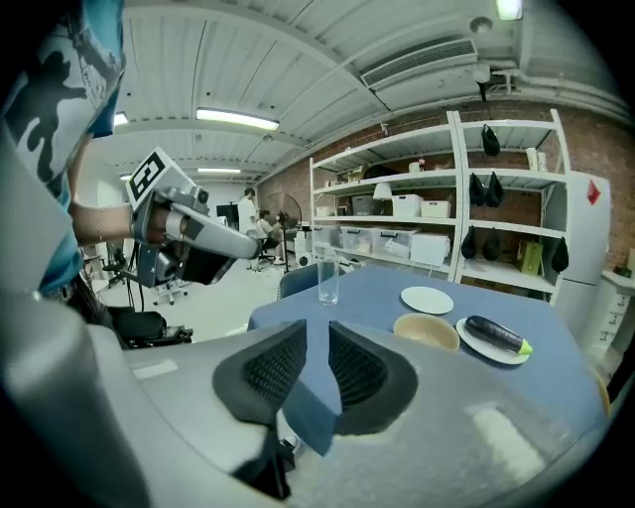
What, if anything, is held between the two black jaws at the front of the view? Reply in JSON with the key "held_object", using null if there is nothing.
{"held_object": null}
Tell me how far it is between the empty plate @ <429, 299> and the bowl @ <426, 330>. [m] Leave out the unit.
0.18
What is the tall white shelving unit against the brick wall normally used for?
Storing things
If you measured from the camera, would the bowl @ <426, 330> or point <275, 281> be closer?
bowl @ <426, 330>
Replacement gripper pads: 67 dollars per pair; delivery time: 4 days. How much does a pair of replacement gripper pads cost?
A pair of replacement gripper pads costs 67 dollars.
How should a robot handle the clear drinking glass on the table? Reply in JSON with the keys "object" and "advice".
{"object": "clear drinking glass", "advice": "Grip it gently around the sides and keep it upright, since it may be fragile."}
